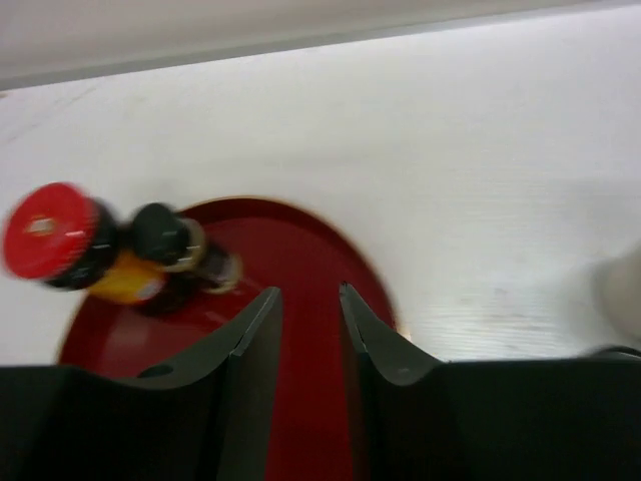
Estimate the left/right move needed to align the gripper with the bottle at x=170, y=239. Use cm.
9.3 cm to the left
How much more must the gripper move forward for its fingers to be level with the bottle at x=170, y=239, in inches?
approximately 3.4 in
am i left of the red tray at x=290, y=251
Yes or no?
no
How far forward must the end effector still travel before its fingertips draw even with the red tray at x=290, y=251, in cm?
approximately 13.8 cm
